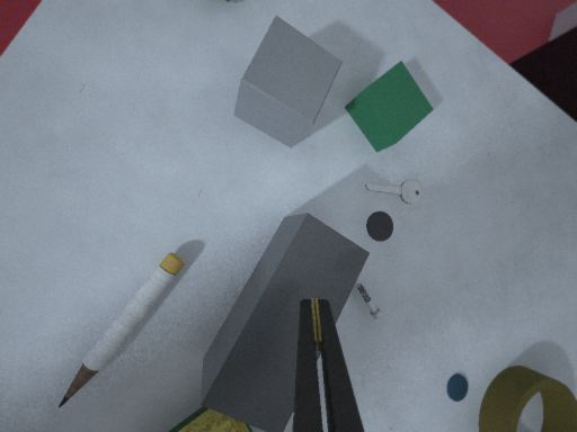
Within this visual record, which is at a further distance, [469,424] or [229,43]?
[469,424]

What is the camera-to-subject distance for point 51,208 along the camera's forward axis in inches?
5.86

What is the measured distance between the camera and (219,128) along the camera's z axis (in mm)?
178

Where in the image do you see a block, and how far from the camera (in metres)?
(269, 322), 0.134 metres

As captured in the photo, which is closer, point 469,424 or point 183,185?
point 183,185

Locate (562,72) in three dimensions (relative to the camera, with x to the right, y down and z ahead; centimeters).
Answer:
(105.2, -55.1, 100.2)

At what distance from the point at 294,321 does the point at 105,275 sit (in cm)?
11.5

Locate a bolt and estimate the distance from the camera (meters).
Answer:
(367, 299), 0.198 meters

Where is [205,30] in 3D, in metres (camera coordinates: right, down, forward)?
(-0.057, -0.127, 0.180)

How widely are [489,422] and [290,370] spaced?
0.212 meters

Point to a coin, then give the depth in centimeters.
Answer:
(380, 226), 20.9 centimeters

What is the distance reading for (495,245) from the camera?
0.246m

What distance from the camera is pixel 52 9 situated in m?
0.154

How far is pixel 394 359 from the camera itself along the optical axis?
0.683ft

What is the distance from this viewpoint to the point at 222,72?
181 millimetres

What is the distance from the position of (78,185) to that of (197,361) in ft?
0.425

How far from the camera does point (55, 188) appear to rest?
5.90 inches

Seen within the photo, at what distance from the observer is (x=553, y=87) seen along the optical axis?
3.310ft

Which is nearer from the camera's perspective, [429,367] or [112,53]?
[112,53]

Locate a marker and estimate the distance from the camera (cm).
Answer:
[125,323], 14.6 cm

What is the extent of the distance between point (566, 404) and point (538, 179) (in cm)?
20.9
